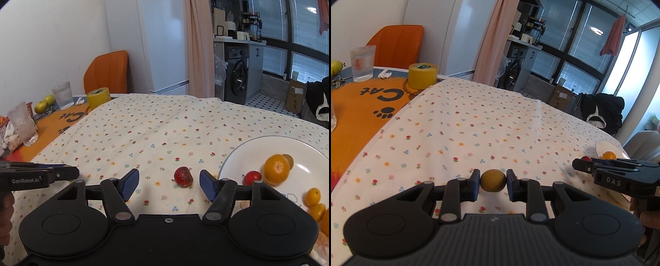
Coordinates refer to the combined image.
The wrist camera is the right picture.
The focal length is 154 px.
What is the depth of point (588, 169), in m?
0.191
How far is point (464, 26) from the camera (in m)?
0.706
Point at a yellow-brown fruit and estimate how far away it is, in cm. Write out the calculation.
Location: (493, 181)
Edge pixels: (493, 169), (493, 192)
Apparent size = 192 − 169 = 23 px
True size ≈ 2.1 cm
Depth = focal length × true size / apparent size = 154 × 2.1 / 23 = 14.1 cm
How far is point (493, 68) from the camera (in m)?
1.157
